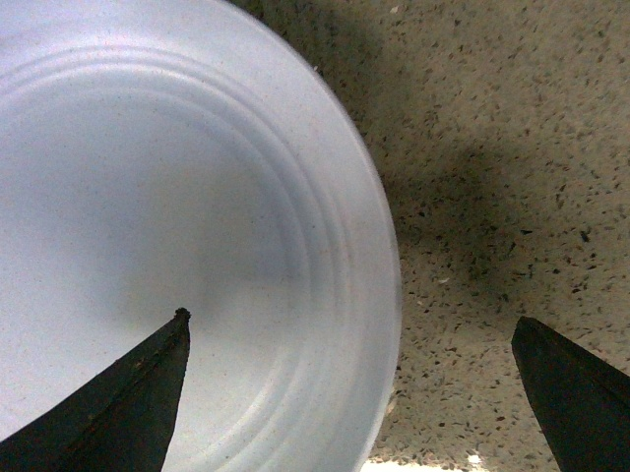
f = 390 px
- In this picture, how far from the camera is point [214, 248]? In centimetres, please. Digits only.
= 13.4
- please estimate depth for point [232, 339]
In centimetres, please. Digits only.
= 13.4
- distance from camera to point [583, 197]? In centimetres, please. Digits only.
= 13.8
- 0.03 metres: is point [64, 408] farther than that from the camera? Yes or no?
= yes
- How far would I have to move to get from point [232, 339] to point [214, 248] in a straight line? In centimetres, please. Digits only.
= 3.2
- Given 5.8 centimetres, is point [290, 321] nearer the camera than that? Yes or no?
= no
